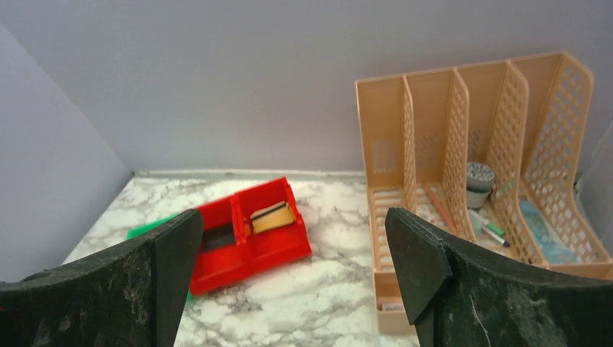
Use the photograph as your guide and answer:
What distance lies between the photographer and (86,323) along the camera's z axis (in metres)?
0.069

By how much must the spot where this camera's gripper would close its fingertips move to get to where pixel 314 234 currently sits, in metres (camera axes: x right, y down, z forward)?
(0.018, 0.106, 0.515)

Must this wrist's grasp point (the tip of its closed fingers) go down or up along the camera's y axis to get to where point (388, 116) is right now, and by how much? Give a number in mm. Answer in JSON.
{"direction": "up", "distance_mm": 127}

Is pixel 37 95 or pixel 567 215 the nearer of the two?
pixel 567 215

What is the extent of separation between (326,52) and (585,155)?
529 millimetres

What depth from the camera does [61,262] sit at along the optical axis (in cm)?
79.3

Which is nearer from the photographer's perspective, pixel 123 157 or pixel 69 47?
pixel 69 47

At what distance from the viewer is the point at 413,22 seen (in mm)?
494

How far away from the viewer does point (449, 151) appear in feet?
1.933

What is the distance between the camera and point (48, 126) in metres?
0.768

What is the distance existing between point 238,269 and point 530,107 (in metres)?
0.590

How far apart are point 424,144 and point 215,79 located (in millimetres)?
449

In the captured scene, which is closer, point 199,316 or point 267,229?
point 199,316

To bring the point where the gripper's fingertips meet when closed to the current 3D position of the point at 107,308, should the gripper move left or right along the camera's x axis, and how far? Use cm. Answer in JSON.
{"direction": "left", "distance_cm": 4.3}

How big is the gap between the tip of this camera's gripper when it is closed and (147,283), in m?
0.070

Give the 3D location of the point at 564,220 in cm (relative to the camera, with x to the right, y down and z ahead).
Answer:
(41.9, 7.3, 50.7)

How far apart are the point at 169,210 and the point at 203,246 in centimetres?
18.4

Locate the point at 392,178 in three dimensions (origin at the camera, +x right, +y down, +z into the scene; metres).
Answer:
(0.184, 0.007, 0.686)

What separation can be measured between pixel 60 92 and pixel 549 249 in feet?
3.660

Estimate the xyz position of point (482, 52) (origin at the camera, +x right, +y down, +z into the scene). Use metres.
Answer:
(0.283, -0.201, 0.506)

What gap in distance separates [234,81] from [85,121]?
507 mm

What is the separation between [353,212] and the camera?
682mm

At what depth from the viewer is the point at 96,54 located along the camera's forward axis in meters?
0.686

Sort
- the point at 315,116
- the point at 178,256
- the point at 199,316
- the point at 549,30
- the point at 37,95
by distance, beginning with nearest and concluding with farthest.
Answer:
the point at 178,256 < the point at 549,30 < the point at 199,316 < the point at 315,116 < the point at 37,95

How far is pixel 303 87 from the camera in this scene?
627 mm

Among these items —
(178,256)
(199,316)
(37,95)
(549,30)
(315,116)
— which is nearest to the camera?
(178,256)

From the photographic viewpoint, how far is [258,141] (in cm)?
76.8
